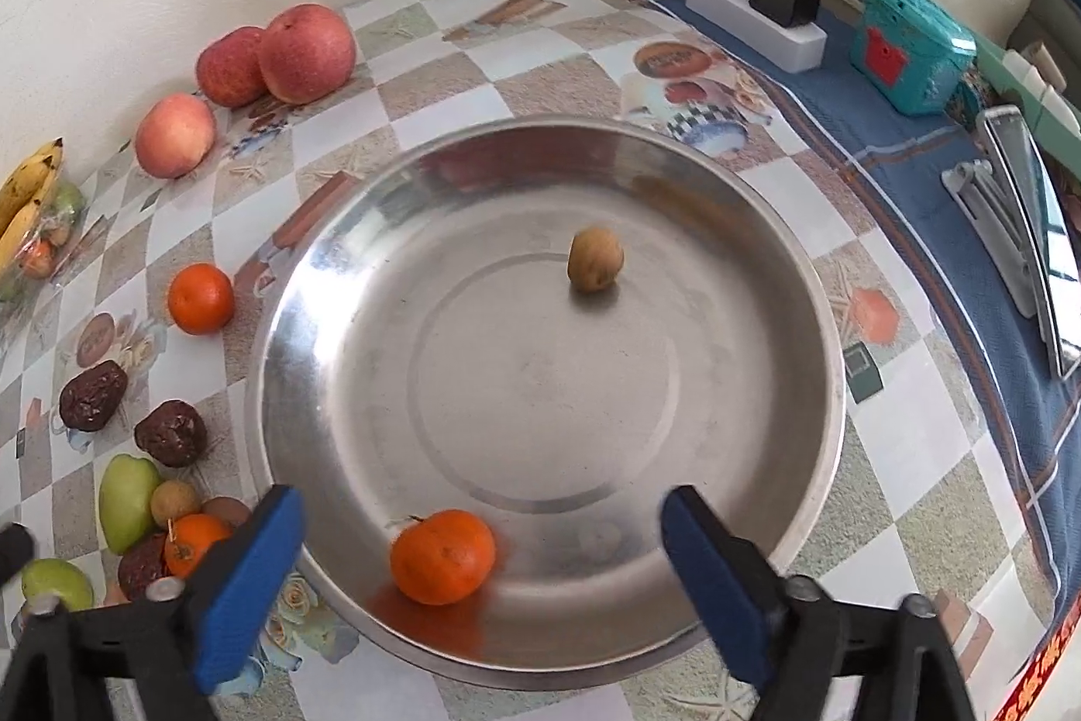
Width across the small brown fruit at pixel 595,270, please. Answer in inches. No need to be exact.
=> roughly 1 inch
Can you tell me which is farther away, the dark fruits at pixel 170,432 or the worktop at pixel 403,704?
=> the dark fruits
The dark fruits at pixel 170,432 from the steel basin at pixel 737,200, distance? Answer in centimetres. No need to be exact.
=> roughly 27 centimetres
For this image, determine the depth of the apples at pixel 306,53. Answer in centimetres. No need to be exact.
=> roughly 26 centimetres
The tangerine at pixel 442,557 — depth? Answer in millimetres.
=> roughly 144 millimetres
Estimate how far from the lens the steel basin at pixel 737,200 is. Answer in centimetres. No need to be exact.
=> roughly 17 centimetres
